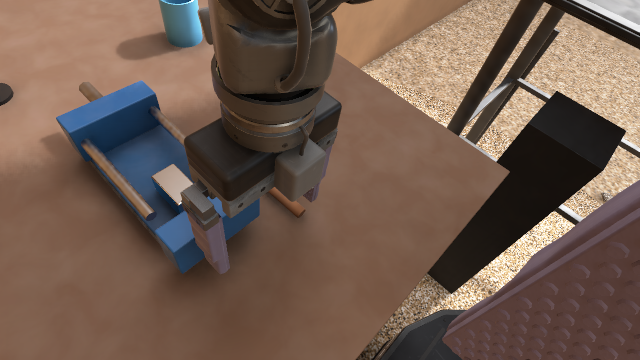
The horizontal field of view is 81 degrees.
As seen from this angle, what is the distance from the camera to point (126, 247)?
0.40m

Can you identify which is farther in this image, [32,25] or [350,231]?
[32,25]

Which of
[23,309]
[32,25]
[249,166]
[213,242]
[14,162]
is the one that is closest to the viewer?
[249,166]

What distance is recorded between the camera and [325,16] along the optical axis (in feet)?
0.59

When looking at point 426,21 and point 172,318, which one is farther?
point 426,21

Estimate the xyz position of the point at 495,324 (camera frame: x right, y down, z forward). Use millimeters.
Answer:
(41, 34, 88)

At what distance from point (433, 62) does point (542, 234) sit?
1067mm

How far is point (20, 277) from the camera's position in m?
0.36

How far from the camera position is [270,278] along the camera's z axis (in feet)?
1.30

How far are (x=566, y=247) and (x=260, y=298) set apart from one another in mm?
350

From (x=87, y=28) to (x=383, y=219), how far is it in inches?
21.77

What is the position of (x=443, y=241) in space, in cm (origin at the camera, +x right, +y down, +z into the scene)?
(14.9, 7.4, 45.2)

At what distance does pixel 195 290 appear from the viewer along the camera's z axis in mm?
380

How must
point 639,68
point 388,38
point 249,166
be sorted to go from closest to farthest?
point 249,166, point 388,38, point 639,68

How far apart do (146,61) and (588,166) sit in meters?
0.81

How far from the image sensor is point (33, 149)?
1.483 ft

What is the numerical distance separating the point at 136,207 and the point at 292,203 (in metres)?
0.17

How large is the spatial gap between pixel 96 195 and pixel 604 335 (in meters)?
0.47

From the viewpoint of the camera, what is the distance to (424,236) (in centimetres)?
45.3

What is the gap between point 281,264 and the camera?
1.338 feet

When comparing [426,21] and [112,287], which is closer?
[112,287]

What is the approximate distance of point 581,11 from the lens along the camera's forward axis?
71.5 cm

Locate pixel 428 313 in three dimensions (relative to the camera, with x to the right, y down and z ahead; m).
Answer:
(0.354, 0.436, 1.220)
